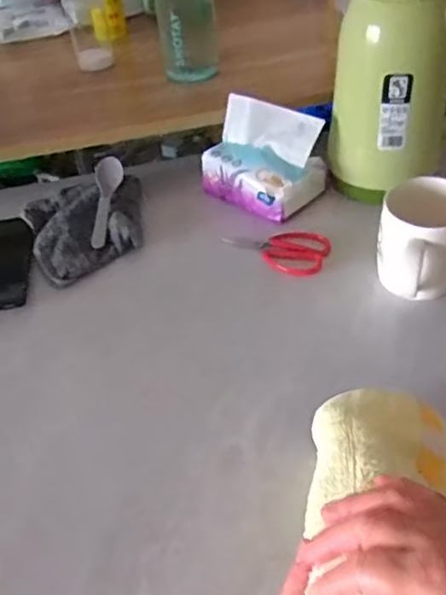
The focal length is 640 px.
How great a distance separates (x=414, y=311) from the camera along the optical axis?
2.099 ft

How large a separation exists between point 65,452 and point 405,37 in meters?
0.507

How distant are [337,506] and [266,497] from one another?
134mm

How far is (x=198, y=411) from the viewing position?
1.835 ft

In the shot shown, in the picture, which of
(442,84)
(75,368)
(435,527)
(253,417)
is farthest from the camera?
(442,84)

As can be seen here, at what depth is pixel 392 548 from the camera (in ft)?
1.056

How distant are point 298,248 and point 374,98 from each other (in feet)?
0.574

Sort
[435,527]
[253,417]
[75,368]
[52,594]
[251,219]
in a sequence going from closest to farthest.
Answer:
[435,527] → [52,594] → [253,417] → [75,368] → [251,219]

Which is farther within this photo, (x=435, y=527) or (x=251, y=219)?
(x=251, y=219)

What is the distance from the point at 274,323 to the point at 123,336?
0.151 meters

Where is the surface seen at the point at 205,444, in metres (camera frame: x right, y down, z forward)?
(-0.015, 0.125, 0.534)

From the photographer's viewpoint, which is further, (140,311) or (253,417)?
(140,311)

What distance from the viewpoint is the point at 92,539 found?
47.8 cm

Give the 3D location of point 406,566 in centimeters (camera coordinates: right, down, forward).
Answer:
(8.9, 13.1, 30.5)

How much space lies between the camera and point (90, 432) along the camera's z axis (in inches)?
21.63

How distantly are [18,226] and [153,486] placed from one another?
0.383m

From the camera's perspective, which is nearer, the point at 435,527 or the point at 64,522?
the point at 435,527

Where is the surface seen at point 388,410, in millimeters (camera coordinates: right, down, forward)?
(120, 82, 458)

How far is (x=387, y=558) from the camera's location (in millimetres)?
315

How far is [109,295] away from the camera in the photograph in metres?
0.671

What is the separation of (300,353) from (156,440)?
0.158m

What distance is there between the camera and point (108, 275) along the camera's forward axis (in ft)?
2.265

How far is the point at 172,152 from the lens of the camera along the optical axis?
44.96 inches
